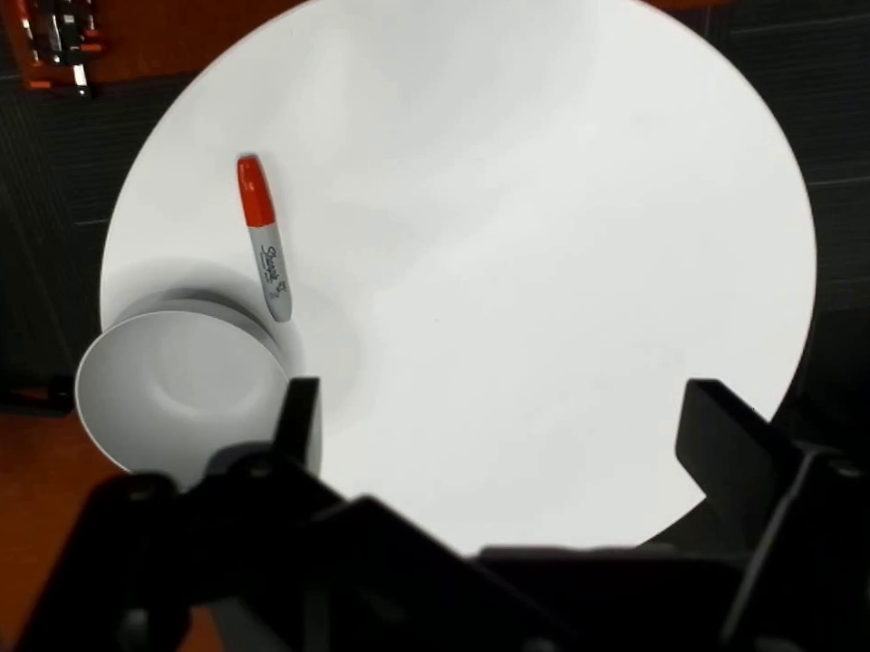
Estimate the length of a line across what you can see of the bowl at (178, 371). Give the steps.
Real size ~ 14.0 cm
Opposite edges: (136, 315), (217, 450)
Size in the image = sqrt((217 - 136)**2 + (450 - 315)**2) = 157 px
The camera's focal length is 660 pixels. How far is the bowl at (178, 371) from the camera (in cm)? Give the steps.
Distance from the camera = focal length * real size / size in the image = 660 * 14.0 / 157 = 58.9 cm
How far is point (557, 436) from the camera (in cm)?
63.2
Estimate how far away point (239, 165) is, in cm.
49.1
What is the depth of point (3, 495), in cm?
161.7
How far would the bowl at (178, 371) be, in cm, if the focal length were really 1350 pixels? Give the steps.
Distance from the camera = focal length * real size / size in the image = 1350 * 14.0 / 157 = 120.4 cm
